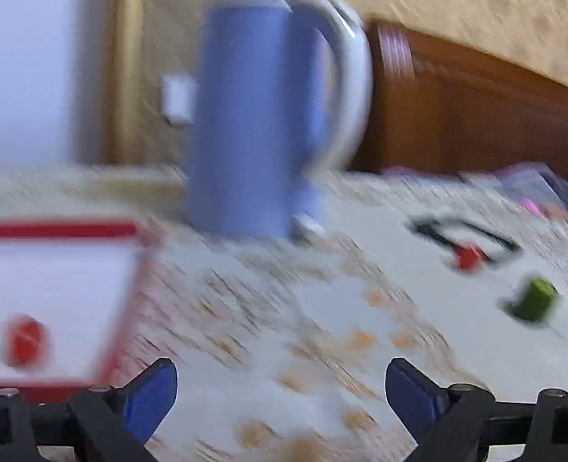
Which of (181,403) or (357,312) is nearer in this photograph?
(181,403)

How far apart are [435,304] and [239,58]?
10.34 inches

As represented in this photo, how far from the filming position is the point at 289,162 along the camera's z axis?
0.378 meters

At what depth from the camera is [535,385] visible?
21.8cm

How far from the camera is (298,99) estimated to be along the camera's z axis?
1.193ft

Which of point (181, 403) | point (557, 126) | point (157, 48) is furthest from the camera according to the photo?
point (557, 126)

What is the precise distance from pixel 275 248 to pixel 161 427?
223mm

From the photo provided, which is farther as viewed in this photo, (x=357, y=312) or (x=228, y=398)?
(x=357, y=312)

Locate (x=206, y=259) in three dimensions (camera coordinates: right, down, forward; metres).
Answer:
(-0.064, 0.023, 0.347)

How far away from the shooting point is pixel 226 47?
0.351 m

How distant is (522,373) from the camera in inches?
9.03

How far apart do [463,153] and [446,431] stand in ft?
3.878

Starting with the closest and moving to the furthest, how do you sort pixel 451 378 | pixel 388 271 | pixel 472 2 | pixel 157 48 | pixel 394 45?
pixel 451 378 → pixel 388 271 → pixel 157 48 → pixel 394 45 → pixel 472 2

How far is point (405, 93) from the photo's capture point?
1.001 m

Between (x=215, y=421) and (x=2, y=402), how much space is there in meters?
0.125

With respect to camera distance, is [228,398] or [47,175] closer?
[228,398]

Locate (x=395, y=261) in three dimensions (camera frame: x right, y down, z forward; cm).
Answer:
(10.2, 2.7, 37.8)

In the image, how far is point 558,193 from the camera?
3.974 ft

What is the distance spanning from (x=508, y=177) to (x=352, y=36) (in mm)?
1040

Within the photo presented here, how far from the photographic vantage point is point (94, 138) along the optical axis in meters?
0.896

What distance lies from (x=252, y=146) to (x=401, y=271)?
17.1 centimetres

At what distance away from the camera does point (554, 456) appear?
0.053 m

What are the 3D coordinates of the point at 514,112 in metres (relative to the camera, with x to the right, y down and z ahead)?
(0.744, -0.399, 1.189)
